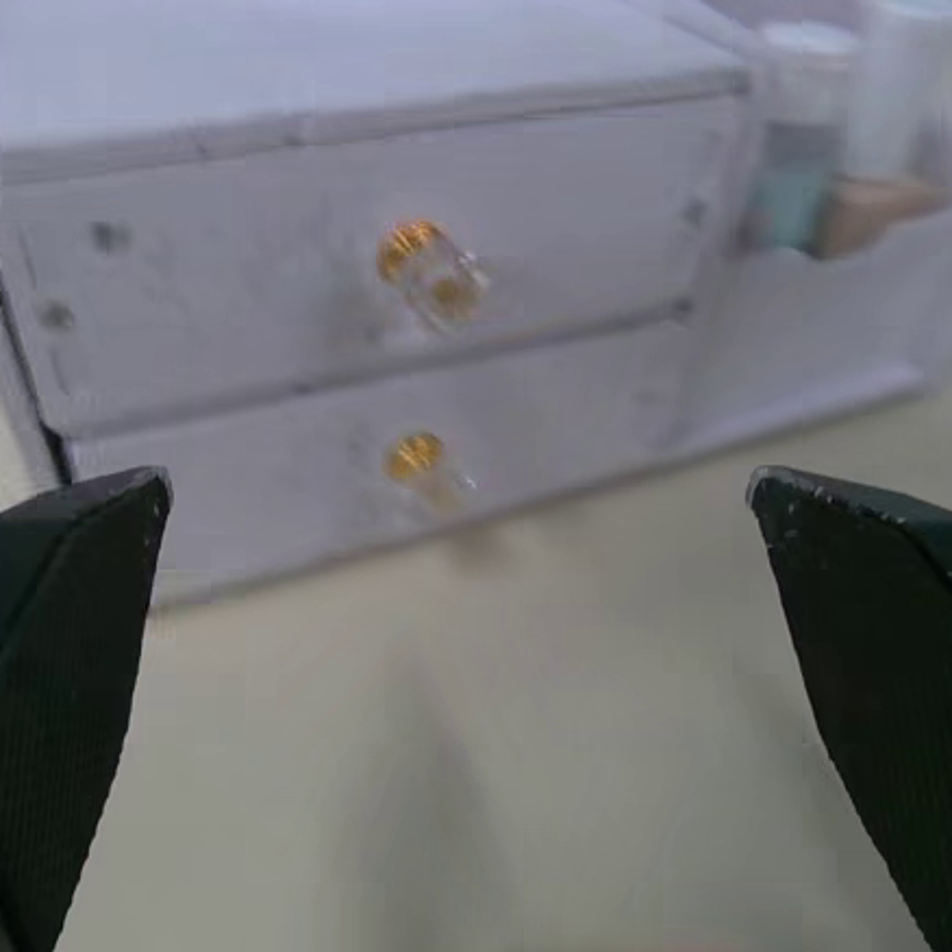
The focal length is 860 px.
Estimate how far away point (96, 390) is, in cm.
16.2
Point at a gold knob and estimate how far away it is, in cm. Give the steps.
Location: (429, 268)
Endpoints: (405, 298), (458, 243)
Span in pixels = √((458 − 405)² + (298 − 243)²) = 76 px
True span ≈ 1.5 cm
Depth = focal length × true span / span in pixels = 860 × 1.5 / 76 = 17.0 cm
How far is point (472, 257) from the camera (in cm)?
17.5
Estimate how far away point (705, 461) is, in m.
0.26
